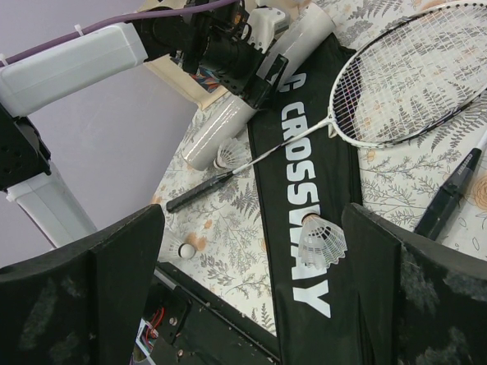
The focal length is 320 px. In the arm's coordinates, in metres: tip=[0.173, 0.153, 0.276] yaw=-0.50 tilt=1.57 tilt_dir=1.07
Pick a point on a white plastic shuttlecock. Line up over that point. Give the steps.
White plastic shuttlecock: at (323, 242)
Where the gripper would land: (445, 324)
Gap right in the image ≈ -0.106 m
Gap up in the image ≈ 0.119 m
Image right, in the arm's axes = (cos(yaw), sin(yaw)) = (cos(-0.50), sin(-0.50)) = (0.878, -0.479)
Image up, in the arm's axes = (-sin(yaw), cos(yaw)) = (0.479, 0.878)
Move = gap right · image right + gap up · image up = -0.106 · (0.878, -0.479) + 0.119 · (0.479, 0.878) = (-0.036, 0.155) m
Goal = tip + move = (0.173, 0.153) + (-0.036, 0.155) = (0.137, 0.308) m
Length of the move = √((-0.036)² + 0.155²) = 0.159 m
Lined up before the move (within 0.02 m)? 0.159 ≥ 0.02, so no
